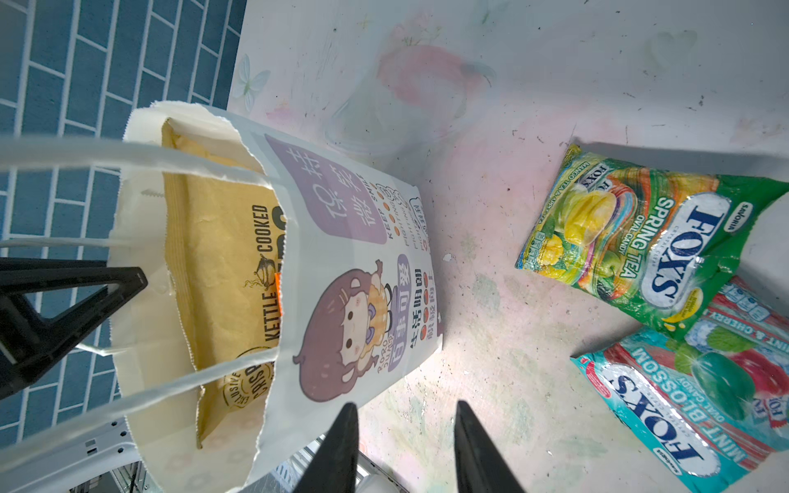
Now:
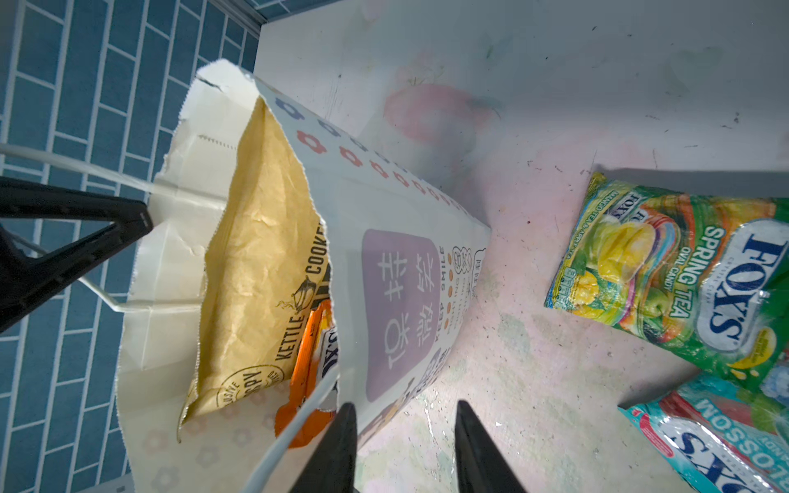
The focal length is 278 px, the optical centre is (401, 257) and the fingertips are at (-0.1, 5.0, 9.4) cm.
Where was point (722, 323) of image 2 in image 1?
[662, 284]
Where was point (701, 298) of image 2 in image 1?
[648, 261]
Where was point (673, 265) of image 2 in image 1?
[628, 231]
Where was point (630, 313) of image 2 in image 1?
[587, 273]
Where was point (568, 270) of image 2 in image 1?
[538, 234]
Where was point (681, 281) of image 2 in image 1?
[634, 246]
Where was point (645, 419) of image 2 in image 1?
[591, 366]
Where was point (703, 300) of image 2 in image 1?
[650, 263]
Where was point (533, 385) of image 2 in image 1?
[499, 338]
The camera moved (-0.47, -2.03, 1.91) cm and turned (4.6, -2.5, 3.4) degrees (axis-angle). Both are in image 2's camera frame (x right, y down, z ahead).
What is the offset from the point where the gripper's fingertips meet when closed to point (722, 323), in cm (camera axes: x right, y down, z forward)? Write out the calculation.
In image 1: (662, 284)
Lens distortion: small
Corrected for the turn = (662, 284) rotated by (-4.6, 2.5, -3.4) degrees = (690, 292)
Disparity in x = 690 − 722 = -32 px
Pixels from centre = 690 − 401 = 289 px
Depth = (focal length × move right − pixels from centre × move ahead) / disparity = (278 × (-0.47) − 289 × 1.91) / (-32) = (-130.66 − 551.99) / (-32) = -682.65 / (-32) = 21.3 cm
Right of the camera ≈ 24.7 cm
Down from the camera ≈ 4.7 cm
Offset = (right, down, depth) − fingertips = (24.7, 4.7, 21.3) − (-0.1, 5.0, 9.4) = (24.8, -0.3, 11.9) cm
Between the fingers? no
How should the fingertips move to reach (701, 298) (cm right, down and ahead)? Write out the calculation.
In image 1: (648, 261)
Lens distortion: small, but non-square pixels can throw off triangulation
Depth by eye ≈ 21.5 cm
Right of the camera ≈ 23.3 cm
Down from the camera ≈ 2.9 cm
Offset = (right, down, depth) − fingertips = (23.3, 2.9, 21.5) − (-0.1, 5.0, 9.4) = (23.4, -2.1, 12.1) cm
Between the fingers? no
